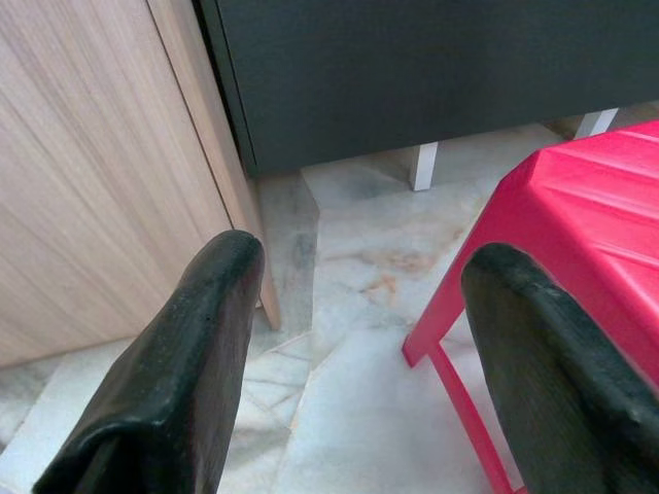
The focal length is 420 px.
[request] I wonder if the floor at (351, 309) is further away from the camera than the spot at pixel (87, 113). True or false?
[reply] True
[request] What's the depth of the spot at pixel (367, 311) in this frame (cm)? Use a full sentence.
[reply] The spot at pixel (367, 311) appears at a camera distance of 79.6 centimetres.
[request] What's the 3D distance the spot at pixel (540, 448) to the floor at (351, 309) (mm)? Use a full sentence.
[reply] A string stretched from the spot at pixel (540, 448) to the floor at (351, 309) would measure 734 millimetres.
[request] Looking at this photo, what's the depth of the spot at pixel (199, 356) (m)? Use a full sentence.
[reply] The camera is separated from the spot at pixel (199, 356) by 0.061 metres.
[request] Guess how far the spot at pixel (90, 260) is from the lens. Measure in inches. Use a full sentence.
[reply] The z-distance from the camera to the spot at pixel (90, 260) is 20.3 inches.
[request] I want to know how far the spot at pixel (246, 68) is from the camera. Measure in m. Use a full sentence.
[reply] From the viewpoint of this photo, the spot at pixel (246, 68) is 0.548 metres away.
